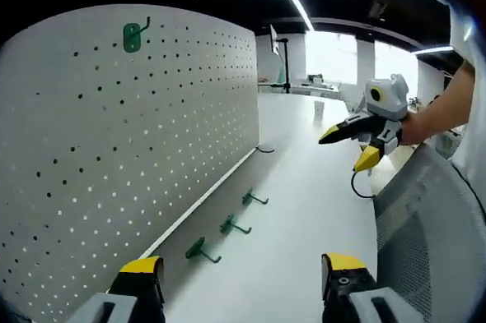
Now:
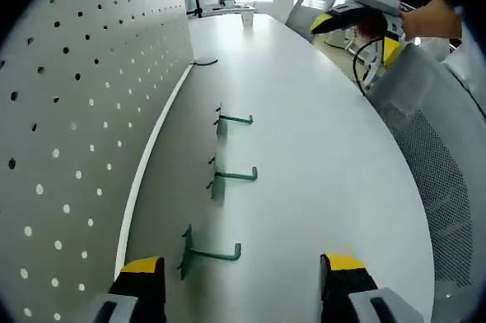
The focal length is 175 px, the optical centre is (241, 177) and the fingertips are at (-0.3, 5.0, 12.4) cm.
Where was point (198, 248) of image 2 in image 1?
[202, 249]
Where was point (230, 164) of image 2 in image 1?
[239, 222]
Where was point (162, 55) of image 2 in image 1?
[230, 132]
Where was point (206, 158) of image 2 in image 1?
[228, 213]
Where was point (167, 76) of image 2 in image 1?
[230, 155]
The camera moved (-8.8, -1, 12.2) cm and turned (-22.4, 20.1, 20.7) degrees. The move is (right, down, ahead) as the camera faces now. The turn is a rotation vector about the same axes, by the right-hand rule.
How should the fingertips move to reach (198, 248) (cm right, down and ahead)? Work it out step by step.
Same point in image 1: (202, 249)
Lens distortion: too large to triangulate
Depth by eye ≈ 13.1 cm
Right of the camera ≈ -3.4 cm
Down from the camera ≈ 5.9 cm
Offset = (right, down, depth) - fingertips = (-3.4, 5.9, 13.1) - (-0.3, 5.0, 12.4) = (-3.1, 0.9, 0.7) cm
Is that point where the fingertips would close? maybe
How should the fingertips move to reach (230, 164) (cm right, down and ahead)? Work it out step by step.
Same point in image 1: (239, 222)
Lens distortion: small
With the camera's turn undone = (239, 222) rotated by (22.4, -20.1, -20.7) degrees = (181, 163)
Parallax in x = 181 - 230 = -49 px
Pixels from centre = 181 - 241 = -60 px
Depth = (focal length × move right - pixels from centre × move ahead) / parallax = (175 × (-8.8) - (-60) × 12.2) / (-49) = (-1540 - (-732)) / (-49) = -808 / (-49) = 16.5 cm
Right of the camera = (x - centre x) × depth / focal length = (230 - 241) × 16.5 / 175 = -1.0 cm
Down from the camera = (y - centre y) × depth / focal length = (164 - 177) × 16.5 / 175 = -1.2 cm
Offset = (right, down, depth) - fingertips = (-1.0, -1.2, 16.5) - (-0.3, 5.0, 12.4) = (-0.7, -6.2, 4.1) cm
Is that point where the fingertips would close? no
